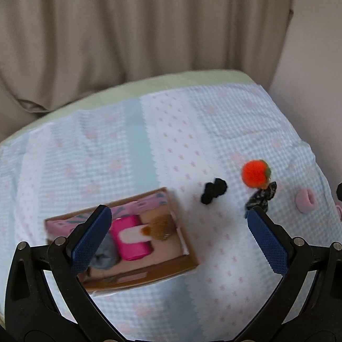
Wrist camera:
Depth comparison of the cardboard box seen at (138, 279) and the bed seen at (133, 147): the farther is the bed.
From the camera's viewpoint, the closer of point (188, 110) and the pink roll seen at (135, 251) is the pink roll seen at (135, 251).
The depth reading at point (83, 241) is 7.4 centimetres.
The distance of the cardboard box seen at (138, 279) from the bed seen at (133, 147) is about 36.0 centimetres.
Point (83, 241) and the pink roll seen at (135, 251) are 28.2 centimetres apart.
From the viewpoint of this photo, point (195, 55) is 62.4 centimetres away.
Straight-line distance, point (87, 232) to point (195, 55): 81.7 centimetres.
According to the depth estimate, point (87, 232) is 8.0 centimetres from the camera.
